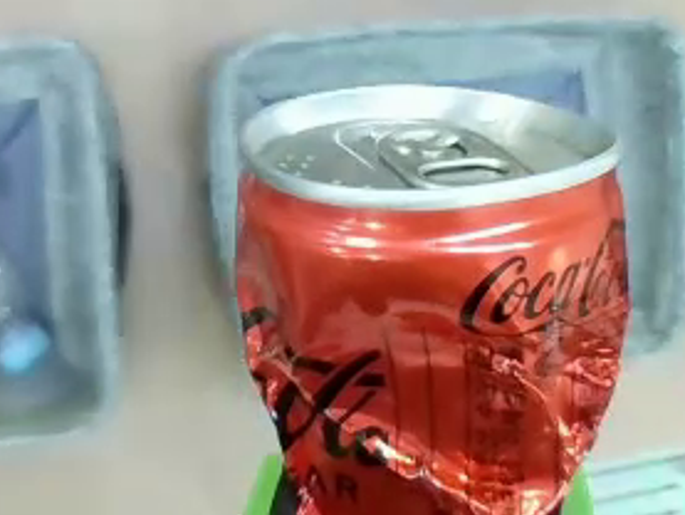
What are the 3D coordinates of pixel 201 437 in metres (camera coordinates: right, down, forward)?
(-0.094, 0.118, 0.580)

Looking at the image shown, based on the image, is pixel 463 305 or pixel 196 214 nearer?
pixel 463 305

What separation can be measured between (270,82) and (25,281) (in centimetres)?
19.5

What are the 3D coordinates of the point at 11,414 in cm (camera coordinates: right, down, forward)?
(-20.4, 9.6, 52.0)

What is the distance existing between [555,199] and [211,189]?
18.50 inches

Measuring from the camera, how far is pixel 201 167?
0.55 metres

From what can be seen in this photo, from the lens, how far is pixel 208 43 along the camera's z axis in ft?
1.77

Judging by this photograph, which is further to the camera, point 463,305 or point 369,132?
point 369,132

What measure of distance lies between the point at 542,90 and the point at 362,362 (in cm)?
50.7

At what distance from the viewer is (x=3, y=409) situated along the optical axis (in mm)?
526

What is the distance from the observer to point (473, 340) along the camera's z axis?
9.9cm

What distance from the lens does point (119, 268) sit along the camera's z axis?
1.788 ft

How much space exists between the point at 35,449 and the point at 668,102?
18.42 inches

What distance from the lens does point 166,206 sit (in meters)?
0.55

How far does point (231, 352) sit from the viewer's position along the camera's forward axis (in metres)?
0.57

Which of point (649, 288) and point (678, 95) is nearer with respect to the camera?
point (678, 95)

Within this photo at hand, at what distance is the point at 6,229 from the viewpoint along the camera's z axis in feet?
1.73
